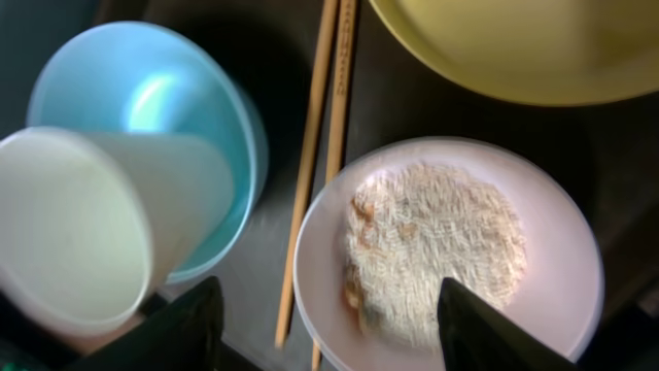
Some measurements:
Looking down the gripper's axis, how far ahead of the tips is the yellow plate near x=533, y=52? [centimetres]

9.3 centimetres

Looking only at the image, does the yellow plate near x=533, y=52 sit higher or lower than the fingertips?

higher

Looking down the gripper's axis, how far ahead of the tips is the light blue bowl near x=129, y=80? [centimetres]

11.0 centimetres

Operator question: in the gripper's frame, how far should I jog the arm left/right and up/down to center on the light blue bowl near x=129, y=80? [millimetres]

left by 105 millimetres, up by 48 millimetres

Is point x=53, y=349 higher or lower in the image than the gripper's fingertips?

lower

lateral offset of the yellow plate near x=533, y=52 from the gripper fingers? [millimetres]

right by 95 millimetres

